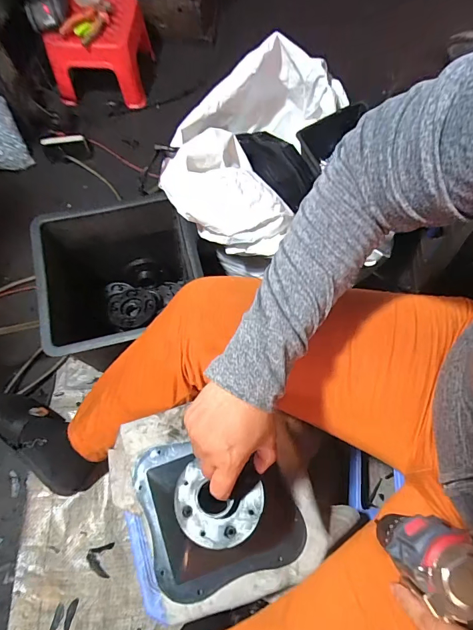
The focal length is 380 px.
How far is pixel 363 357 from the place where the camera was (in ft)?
1.367

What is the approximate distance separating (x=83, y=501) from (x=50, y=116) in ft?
3.202

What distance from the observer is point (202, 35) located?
129.5 centimetres

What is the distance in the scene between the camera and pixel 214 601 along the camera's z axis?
40.4 centimetres

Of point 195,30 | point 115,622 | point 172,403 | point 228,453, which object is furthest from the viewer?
point 195,30

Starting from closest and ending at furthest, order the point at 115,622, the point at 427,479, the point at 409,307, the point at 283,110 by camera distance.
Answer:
1. the point at 427,479
2. the point at 409,307
3. the point at 115,622
4. the point at 283,110

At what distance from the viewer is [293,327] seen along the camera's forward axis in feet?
1.121

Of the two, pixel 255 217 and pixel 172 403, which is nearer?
pixel 172 403

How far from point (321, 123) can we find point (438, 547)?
0.655m

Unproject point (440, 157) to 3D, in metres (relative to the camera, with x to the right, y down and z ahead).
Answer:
(0.134, -0.101, 0.260)

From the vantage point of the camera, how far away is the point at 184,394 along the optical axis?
19.59 inches

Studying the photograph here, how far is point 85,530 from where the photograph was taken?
2.110 ft

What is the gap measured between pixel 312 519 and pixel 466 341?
273mm

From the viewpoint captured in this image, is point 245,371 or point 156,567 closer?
point 245,371

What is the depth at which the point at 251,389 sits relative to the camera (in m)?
0.330

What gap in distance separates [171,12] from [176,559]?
1.433m

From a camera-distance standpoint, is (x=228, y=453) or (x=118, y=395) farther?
(x=118, y=395)

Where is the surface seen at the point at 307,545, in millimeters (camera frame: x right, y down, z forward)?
(87, 283, 429)

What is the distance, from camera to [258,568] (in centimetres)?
41.6

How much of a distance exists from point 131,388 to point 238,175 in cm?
36.8

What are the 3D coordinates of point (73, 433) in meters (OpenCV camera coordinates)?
(-0.265, 0.195, 0.599)

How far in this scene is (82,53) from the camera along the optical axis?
106.7cm

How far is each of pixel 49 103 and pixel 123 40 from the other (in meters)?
0.280
